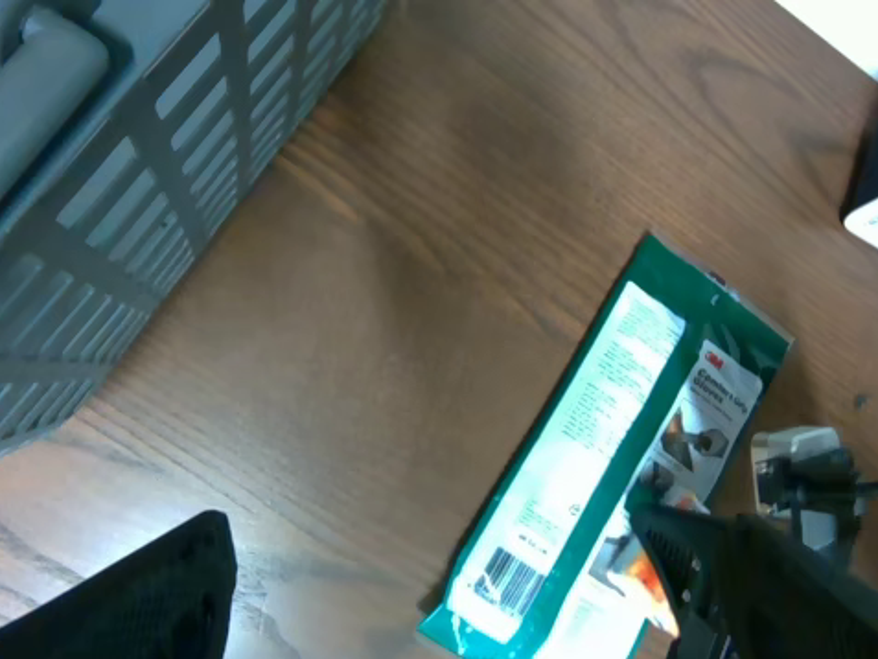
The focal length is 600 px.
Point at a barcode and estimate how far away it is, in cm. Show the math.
Position in the image: (508, 582)
Edges: (485, 569), (532, 599)
Size in pixels = √((532 − 485)² + (599 − 569)²) = 56 px
True size ≈ 3.4 cm
Depth = focal length × true size / size in pixels = 600 × 3.4 / 56 = 36.4 cm
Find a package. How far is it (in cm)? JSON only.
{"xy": [554, 599], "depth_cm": 36.6}
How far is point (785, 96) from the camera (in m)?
0.482
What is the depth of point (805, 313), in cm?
46.3
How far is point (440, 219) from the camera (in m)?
0.388
